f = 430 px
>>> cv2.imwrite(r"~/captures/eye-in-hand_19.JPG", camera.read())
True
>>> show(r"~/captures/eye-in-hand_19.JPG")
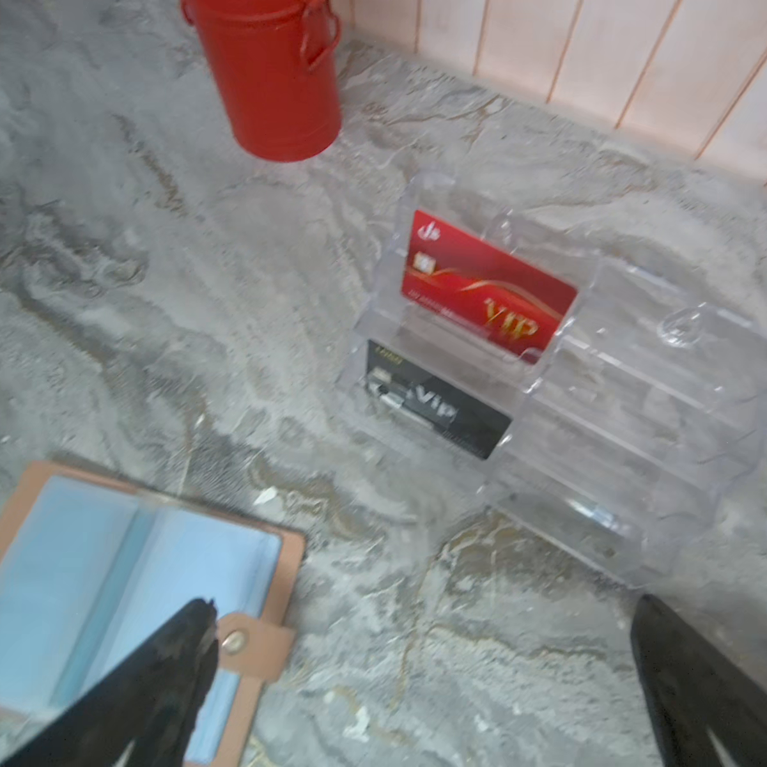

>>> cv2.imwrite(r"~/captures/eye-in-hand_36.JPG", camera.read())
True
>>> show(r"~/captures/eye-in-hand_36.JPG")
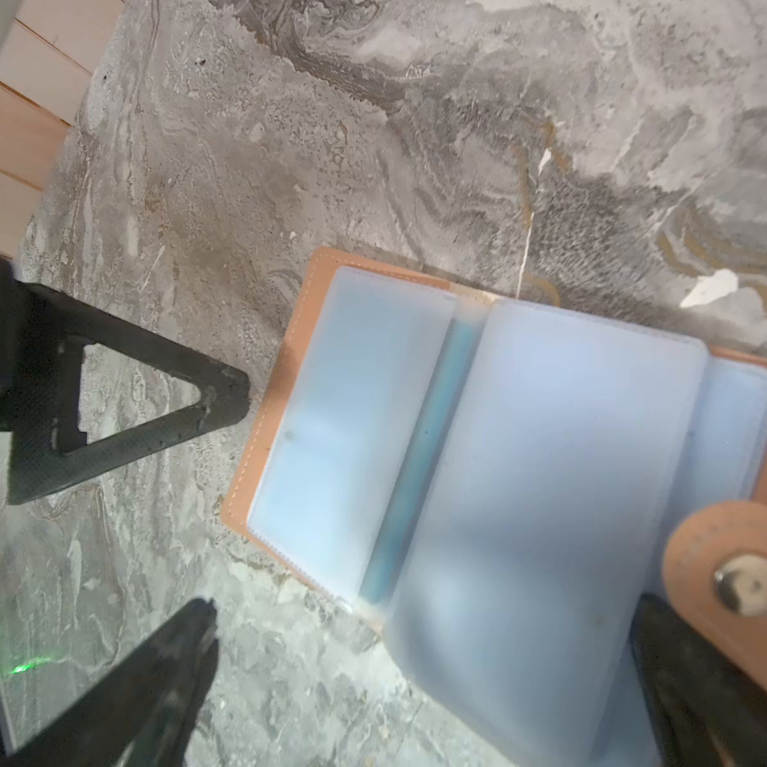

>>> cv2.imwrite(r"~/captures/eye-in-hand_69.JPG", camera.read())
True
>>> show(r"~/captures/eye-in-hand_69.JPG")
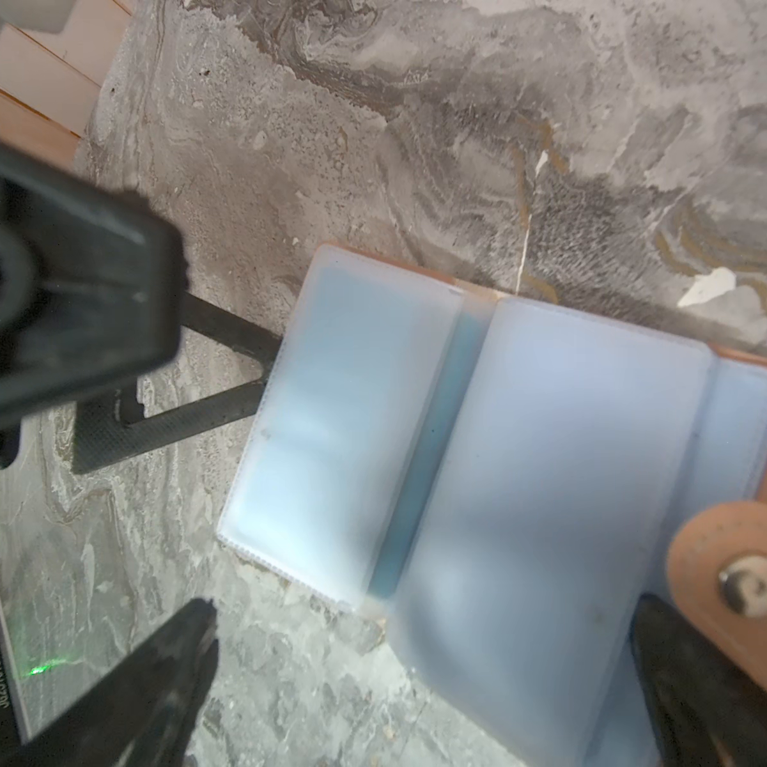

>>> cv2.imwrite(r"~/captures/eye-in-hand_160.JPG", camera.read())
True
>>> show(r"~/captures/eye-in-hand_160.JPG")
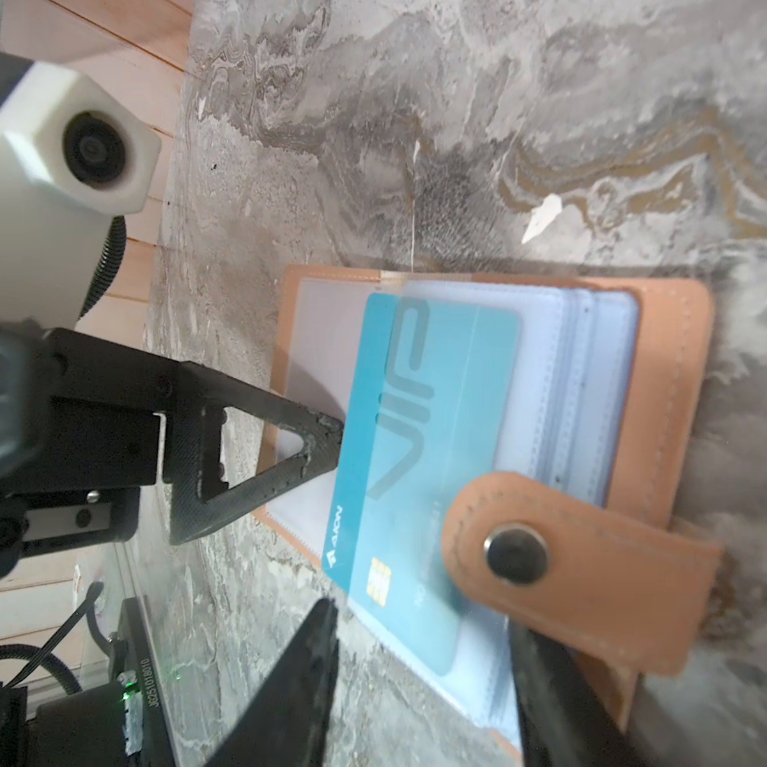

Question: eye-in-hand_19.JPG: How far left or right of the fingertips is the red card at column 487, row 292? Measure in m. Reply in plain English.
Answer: 0.030m to the right or so.

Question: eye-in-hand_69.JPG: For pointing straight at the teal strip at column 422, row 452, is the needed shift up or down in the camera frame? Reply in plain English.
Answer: Go up to aim at the teal strip at column 422, row 452.

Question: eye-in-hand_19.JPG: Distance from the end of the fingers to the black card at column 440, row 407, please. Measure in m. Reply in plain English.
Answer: That's about 0.155m.

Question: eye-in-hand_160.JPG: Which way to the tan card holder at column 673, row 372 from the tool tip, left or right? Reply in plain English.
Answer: I'd say right.

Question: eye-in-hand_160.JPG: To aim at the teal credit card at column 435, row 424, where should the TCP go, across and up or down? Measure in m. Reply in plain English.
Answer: 0.001m to the right and 0.029m up.

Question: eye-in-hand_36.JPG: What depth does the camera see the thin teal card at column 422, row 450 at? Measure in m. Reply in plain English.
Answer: Close to 0.125m.

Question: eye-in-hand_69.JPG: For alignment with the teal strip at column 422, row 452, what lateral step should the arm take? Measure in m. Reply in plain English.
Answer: Should be 0.002m to the left.

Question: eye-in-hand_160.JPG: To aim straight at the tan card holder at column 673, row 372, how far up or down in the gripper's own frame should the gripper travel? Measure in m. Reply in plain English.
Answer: That's 0.053m up, gripper frame.

